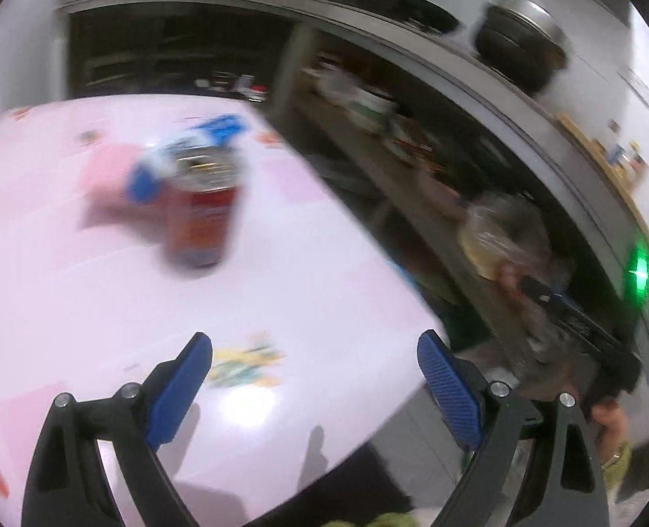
Need depth of the red drink can at x=203, y=210 from the camera.
(A) 18.8 centimeters
(B) 33.3 centimeters
(C) 10.6 centimeters
(D) 59.0 centimeters
Answer:
(A) 18.8 centimeters
What depth does the camera see the pink paper at x=106, y=175 at?
(A) 39.8 centimeters
(B) 19.5 centimeters
(C) 9.5 centimeters
(D) 4.7 centimeters
Answer:
(B) 19.5 centimeters
Depth of the pink table at x=92, y=290 from the viewer?
(A) 17.4 centimeters
(B) 10.9 centimeters
Answer:
(A) 17.4 centimeters
camera-to-spot at x=141, y=115 minus camera-to-spot at x=350, y=324?
(A) 14.8 centimeters
(B) 28.4 centimeters
(C) 7.7 centimeters
Answer:
(C) 7.7 centimeters
How far is the spot at x=428, y=297 from where the picture was taken?
(A) 91.8 centimeters
(B) 43.8 centimeters
(C) 20.9 centimeters
Answer:
(A) 91.8 centimeters
Going by depth from the camera, is the spot at x=321, y=132 the nearer one relative to the spot at x=391, y=38?
(A) No
(B) Yes
Answer:
(A) No
